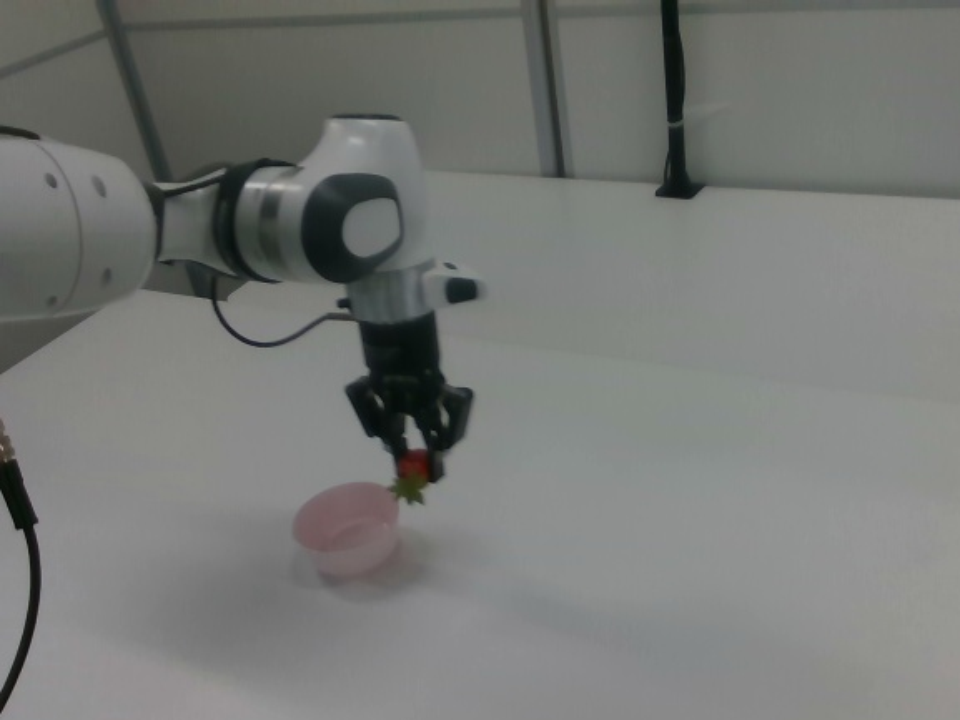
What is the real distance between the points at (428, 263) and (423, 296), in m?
0.031
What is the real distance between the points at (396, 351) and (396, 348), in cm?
0.3
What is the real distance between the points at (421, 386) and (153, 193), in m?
0.299
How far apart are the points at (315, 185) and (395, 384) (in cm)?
24.0
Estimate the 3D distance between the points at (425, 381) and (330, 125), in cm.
25.0
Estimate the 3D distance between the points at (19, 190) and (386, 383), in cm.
45.0
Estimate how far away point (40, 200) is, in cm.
58.6
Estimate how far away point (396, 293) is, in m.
0.913
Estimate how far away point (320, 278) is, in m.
0.832
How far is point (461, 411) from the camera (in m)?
0.980
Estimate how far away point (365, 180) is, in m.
0.839
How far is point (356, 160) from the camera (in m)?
0.845
